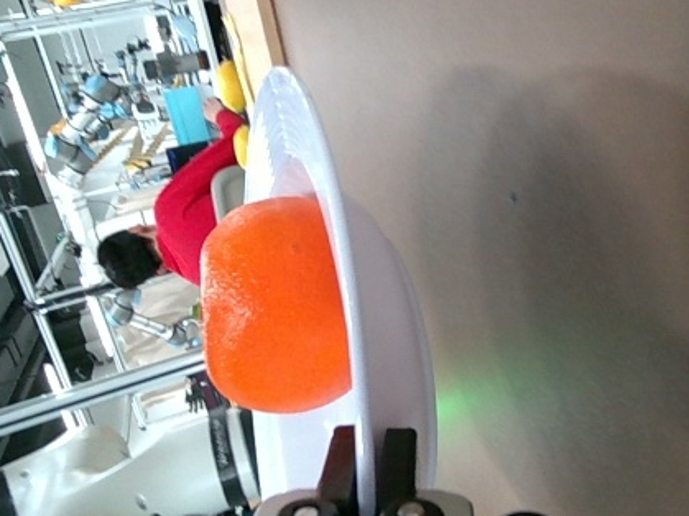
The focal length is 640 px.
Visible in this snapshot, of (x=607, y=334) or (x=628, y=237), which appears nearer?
(x=628, y=237)

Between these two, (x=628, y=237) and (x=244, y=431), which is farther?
(x=244, y=431)

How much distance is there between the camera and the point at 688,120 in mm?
149

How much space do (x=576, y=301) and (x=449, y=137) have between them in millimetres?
110

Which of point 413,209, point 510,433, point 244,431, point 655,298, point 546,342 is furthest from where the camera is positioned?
point 244,431

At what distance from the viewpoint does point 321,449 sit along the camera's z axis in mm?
294

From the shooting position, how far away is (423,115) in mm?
328

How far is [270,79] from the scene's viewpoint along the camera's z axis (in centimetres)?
22.5

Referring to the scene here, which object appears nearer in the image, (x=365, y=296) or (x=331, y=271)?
(x=365, y=296)

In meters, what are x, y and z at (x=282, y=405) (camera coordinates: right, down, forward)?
(-0.019, 0.046, 0.205)

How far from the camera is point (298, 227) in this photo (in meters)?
0.202

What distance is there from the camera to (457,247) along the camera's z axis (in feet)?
1.076

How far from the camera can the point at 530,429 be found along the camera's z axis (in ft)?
0.980

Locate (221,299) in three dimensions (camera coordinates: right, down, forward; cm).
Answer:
(-3.7, 1.3, 20.0)

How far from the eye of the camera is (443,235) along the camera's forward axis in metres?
0.346

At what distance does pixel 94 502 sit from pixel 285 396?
0.585 meters

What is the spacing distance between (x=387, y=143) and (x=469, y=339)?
0.138 meters

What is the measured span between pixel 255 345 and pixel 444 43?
163 millimetres

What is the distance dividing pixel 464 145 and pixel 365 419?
175mm

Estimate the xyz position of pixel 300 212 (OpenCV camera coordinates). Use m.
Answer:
(-0.014, -0.015, 0.207)

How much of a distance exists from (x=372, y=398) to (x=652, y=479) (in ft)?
0.405

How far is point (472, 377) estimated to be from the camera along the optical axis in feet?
1.168

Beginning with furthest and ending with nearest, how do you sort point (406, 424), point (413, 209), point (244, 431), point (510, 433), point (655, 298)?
point (244, 431)
point (413, 209)
point (510, 433)
point (655, 298)
point (406, 424)
